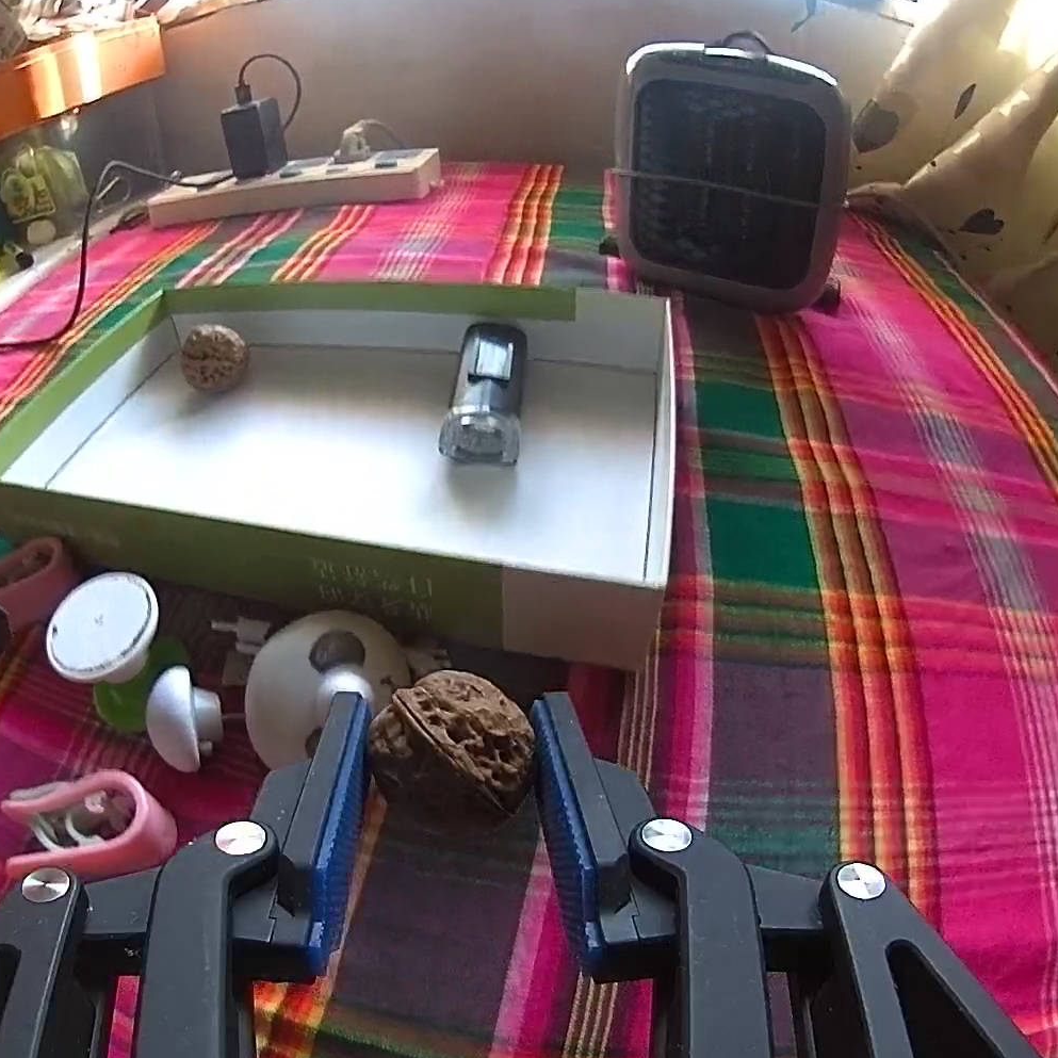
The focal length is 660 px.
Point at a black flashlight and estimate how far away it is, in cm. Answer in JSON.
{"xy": [487, 393], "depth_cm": 21.8}
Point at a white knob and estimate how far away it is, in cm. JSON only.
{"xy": [178, 702], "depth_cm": 14.4}
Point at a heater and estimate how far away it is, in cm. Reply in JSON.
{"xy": [727, 175], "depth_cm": 25.2}
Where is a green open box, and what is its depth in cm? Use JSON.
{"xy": [343, 569], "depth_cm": 16.9}
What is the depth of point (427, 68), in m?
0.519
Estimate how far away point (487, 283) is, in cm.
25.1
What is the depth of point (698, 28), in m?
0.415
